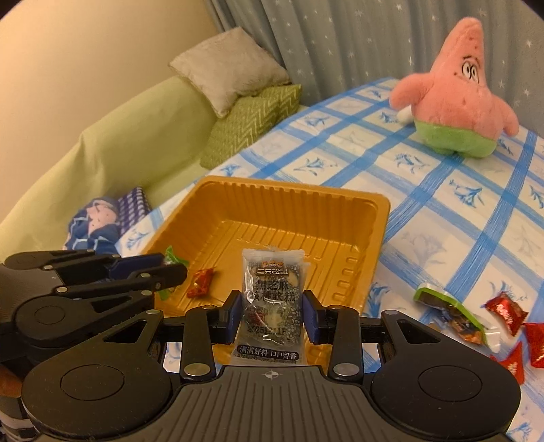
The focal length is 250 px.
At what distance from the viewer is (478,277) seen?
0.220 metres

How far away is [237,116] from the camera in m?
0.968

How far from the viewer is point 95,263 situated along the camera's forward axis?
0.534ft

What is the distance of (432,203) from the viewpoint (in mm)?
302

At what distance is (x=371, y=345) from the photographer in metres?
0.222

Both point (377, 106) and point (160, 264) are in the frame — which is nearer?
point (160, 264)

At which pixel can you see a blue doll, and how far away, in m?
(95, 224), 0.846 m

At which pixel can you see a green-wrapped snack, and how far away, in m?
(449, 311), 0.192 m

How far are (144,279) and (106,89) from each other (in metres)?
1.421

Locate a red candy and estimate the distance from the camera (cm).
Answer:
(201,282), 31.2 cm

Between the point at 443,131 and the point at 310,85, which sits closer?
the point at 443,131

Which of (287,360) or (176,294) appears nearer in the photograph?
(287,360)

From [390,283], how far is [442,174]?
0.692ft

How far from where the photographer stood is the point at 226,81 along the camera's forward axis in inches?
38.23

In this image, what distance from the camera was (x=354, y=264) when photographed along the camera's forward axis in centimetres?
28.3

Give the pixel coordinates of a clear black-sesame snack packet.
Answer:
(271, 296)

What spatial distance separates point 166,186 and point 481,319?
4.222 feet

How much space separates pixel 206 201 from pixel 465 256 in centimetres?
36.6

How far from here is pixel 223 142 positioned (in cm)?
101.3

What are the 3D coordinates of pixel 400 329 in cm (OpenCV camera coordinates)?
(4.4, 3.2, 7.4)

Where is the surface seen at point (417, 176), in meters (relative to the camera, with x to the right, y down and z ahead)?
(0.223, -0.091, 0.338)
